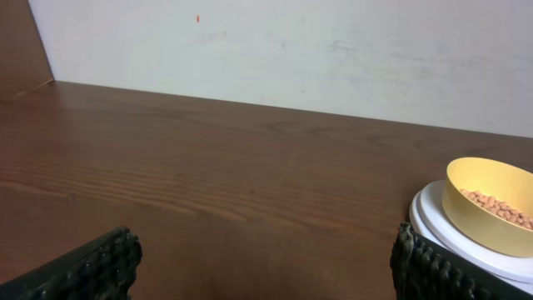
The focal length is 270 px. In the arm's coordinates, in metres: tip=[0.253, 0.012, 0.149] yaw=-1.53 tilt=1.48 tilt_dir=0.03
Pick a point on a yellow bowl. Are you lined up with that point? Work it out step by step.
Yellow bowl: pixel (489, 176)
Spot straight below the gripper: below the picture
Offset right in the picture ~ 0.274 m
Offset up in the picture ~ 0.195 m
Picture right, in the arm's axes = (cos(yaw), sin(yaw)) = (cos(-1.53), sin(-1.53)) = (0.041, -0.999)
Picture up, in the arm's axes = (-sin(yaw), cos(yaw)) = (0.999, 0.041)
Move = offset right * picture right + offset up * picture up = 0.274 * (0.041, -0.999) + 0.195 * (0.999, 0.041) = (0.206, -0.266) m
New position = tip + move = (0.253, 0.012) + (0.206, -0.266) = (0.459, -0.254) m
Distance to move = sqrt(0.206**2 + (-0.266)**2) = 0.336 m
Lined up (within 0.02 m)? 0.336 >= 0.02, so no
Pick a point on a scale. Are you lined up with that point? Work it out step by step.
Scale: pixel (511, 267)
Spot straight below the gripper: below the picture
Offset right in the picture ~ 0.242 m
Offset up in the picture ~ 0.094 m
Picture right, in the arm's axes = (cos(yaw), sin(yaw)) = (cos(-1.53), sin(-1.53)) = (0.041, -0.999)
Picture up, in the arm's axes = (-sin(yaw), cos(yaw)) = (0.999, 0.041)
Move = offset right * picture right + offset up * picture up = 0.242 * (0.041, -0.999) + 0.094 * (0.999, 0.041) = (0.104, -0.238) m
New position = tip + move = (0.253, 0.012) + (0.104, -0.238) = (0.357, -0.226) m
Distance to move = sqrt(0.104**2 + (-0.238)**2) = 0.260 m
Lined up (within 0.02 m)? 0.260 >= 0.02, so no
